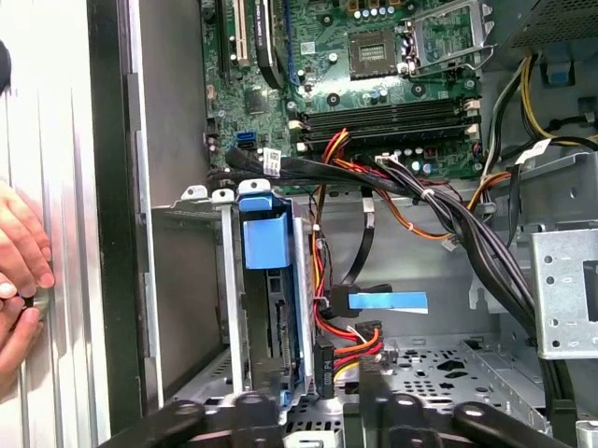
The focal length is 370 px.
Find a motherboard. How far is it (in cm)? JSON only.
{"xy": [300, 70], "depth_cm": 32.9}
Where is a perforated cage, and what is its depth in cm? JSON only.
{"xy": [559, 21], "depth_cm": 25.3}
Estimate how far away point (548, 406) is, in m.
0.18
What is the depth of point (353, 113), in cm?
32.7
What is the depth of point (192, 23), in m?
0.34
